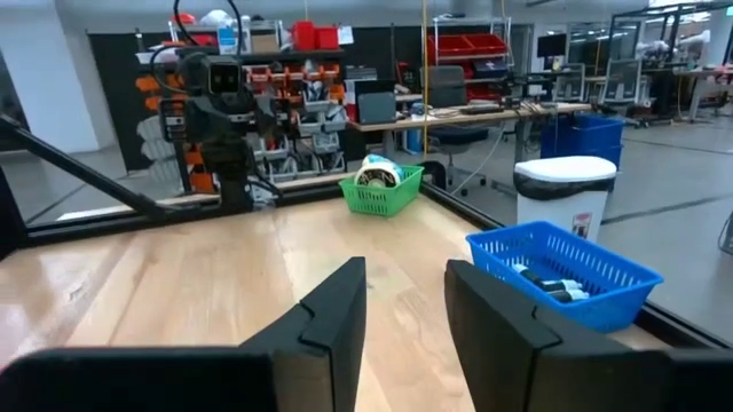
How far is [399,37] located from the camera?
12.796 ft

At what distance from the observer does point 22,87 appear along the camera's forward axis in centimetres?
404.4

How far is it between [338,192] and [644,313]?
21.58 inches

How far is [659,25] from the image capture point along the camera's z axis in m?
4.44

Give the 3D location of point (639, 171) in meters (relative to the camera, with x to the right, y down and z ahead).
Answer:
(2.598, -0.352, 3.509)

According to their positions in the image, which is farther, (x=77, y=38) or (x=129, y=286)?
(x=77, y=38)

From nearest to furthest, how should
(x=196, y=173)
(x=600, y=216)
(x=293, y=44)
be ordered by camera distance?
(x=600, y=216) < (x=293, y=44) < (x=196, y=173)

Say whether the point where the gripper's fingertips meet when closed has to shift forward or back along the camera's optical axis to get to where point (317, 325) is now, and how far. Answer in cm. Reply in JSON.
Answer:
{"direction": "back", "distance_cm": 4.4}

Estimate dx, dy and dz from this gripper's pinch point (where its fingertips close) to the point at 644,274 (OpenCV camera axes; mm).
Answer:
(240, 42, 224)

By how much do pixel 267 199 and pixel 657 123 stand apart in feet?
20.89

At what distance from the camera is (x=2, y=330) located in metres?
0.41

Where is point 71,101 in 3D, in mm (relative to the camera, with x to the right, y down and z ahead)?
(-3425, -1231, 4227)

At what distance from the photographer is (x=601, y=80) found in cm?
476.5

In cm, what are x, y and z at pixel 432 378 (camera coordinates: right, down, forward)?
(5.3, 14.0, 30.4)

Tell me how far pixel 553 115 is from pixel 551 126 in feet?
0.92

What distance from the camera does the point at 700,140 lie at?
430.5 cm

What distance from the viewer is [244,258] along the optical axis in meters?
0.53

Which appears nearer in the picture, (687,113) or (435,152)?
(435,152)

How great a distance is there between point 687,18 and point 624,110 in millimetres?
1136

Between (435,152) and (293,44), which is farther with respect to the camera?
(435,152)

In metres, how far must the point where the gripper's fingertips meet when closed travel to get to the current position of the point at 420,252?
0.42

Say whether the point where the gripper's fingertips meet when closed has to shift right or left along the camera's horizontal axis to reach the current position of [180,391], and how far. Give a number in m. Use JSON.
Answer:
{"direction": "left", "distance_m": 0.029}

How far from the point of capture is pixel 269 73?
2.11 meters

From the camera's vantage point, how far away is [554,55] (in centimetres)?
473.4

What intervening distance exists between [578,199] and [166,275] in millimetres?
1689

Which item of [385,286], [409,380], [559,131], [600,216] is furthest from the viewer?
[559,131]

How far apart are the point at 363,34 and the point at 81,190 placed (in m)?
3.10
